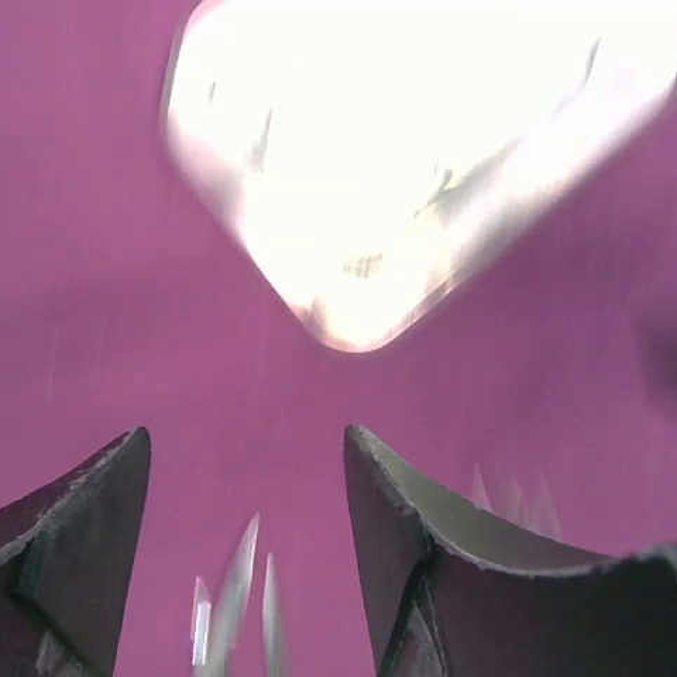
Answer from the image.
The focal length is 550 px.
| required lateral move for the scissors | left |
